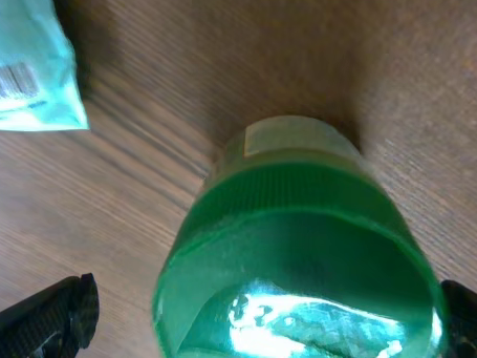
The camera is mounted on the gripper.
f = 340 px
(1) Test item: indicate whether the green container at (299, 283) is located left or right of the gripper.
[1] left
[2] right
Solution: [2]
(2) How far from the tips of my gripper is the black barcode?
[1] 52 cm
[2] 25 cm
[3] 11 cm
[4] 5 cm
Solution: [3]
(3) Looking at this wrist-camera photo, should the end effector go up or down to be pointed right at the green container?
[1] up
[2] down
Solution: [1]
